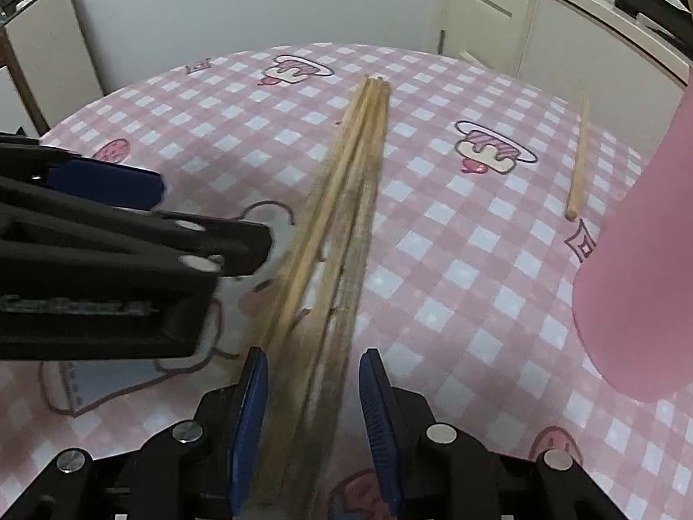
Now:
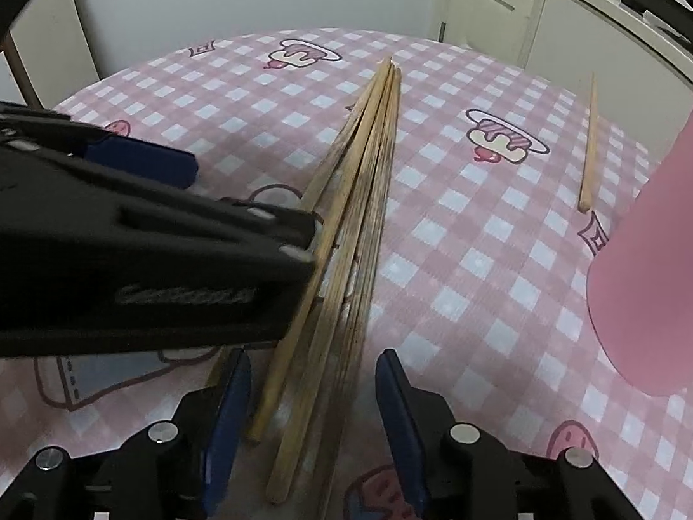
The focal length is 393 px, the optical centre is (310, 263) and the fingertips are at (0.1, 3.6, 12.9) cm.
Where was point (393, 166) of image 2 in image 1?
[380, 181]
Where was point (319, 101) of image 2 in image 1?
[310, 118]
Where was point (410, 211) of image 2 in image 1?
[396, 225]
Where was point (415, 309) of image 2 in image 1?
[399, 320]
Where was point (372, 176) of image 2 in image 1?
[358, 191]
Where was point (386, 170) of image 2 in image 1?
[373, 185]
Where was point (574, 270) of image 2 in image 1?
[559, 278]
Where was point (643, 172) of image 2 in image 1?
[634, 178]
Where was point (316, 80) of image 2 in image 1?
[308, 96]
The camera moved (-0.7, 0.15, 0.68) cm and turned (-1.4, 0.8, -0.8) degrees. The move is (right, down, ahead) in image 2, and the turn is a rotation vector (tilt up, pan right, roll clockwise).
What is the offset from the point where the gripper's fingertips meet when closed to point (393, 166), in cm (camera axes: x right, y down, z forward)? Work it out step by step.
Match in image 1: (380, 181)
Lens distortion: small
With the camera's turn undone = (380, 181) rotated by (1.4, -0.8, 0.8) degrees = (376, 172)
Shift in x = 376 - 393 = -17 px
Pixels from centre = 376 - 310 = 66 px
Depth = (focal length * move right - pixels from centre * move ahead) / shift = (393 * (-0.7) - 66 * 0.68) / (-17) = (-275.1 - 44.88) / (-17) = -319.98 / (-17) = 18.8 cm
Right of the camera: about 4.1 cm
Down from the camera: about -4.8 cm
From the fingertips = (right, down, depth) - fingertips = (4.1, -4.8, 18.8) - (0.1, 3.6, 12.9) = (4.0, -8.4, 5.9) cm
Is that point where the fingertips would close? no
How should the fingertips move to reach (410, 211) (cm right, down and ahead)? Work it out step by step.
Match in image 1: (396, 225)
Lens distortion: small
With the camera's turn undone = (396, 225) rotated by (1.4, -0.8, 0.8) degrees = (391, 217)
Shift in x = 391 - 410 = -19 px
Pixels from centre = 391 - 310 = 81 px
Depth = (focal length * move right - pixels from centre * move ahead) / shift = (393 * (-0.7) - 81 * 0.68) / (-19) = (-275.1 - 55.08) / (-19) = -330.18 / (-19) = 17.4 cm
Right of the camera = (x - centre x) * depth / focal length = (410 - 310) * 17.4 / 393 = 4.4 cm
Down from the camera = (y - centre y) * depth / focal length = (211 - 263) * 17.4 / 393 = -2.3 cm
From the fingertips = (right, down, depth) - fingertips = (4.4, -2.3, 17.4) - (0.1, 3.6, 12.9) = (4.3, -5.9, 4.5) cm
Is that point where the fingertips would close? no
